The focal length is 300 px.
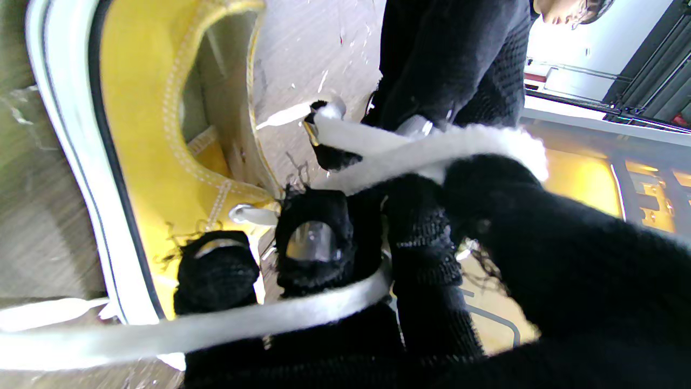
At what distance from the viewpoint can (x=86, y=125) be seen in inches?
4.28

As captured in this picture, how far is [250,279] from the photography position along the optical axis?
8.7 centimetres

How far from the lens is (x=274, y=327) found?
0.261 ft

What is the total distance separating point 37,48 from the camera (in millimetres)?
95

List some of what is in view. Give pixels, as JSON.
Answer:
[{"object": "lace", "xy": [421, 152]}]

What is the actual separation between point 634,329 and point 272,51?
25.1 centimetres

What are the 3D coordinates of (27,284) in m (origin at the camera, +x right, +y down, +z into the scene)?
(-0.133, 0.036, 0.122)

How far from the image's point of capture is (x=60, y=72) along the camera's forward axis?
99 mm

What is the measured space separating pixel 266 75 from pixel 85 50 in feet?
0.47

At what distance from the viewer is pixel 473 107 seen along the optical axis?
0.13 m

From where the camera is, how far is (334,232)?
0.276 feet

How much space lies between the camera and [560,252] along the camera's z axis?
0.06 metres

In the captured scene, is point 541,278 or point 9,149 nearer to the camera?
point 541,278

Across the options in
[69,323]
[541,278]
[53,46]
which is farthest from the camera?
[69,323]

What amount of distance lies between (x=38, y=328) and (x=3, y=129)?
0.09 m

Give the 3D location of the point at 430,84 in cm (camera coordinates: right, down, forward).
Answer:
(3.1, -4.1, 10.5)

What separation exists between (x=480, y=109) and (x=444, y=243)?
73mm
